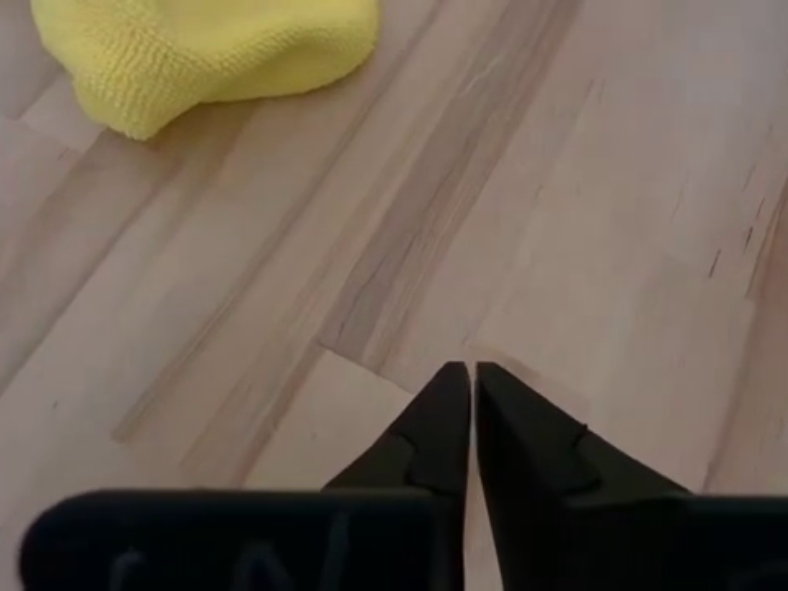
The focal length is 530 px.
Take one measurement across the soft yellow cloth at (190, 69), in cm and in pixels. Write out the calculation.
Actual size ~ 8.5 cm
Edge pixels: (68, 69), (352, 69)
Size in pixels = 352 - 68 = 284 px
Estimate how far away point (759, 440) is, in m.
0.19
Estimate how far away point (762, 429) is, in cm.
18.7
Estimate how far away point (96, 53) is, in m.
0.13
